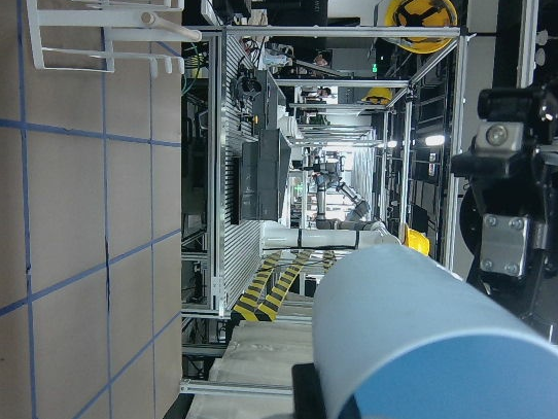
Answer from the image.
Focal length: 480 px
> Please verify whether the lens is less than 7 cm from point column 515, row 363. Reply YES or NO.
NO
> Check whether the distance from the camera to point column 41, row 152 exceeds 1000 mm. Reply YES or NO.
NO
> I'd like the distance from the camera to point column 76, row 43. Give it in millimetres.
Point column 76, row 43 sits about 772 mm away.
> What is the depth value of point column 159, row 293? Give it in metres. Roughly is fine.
It's roughly 1.19 m from the lens.
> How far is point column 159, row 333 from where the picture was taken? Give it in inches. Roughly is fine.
That's 47 in.
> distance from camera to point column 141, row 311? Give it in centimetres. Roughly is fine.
Depth: 108 cm.
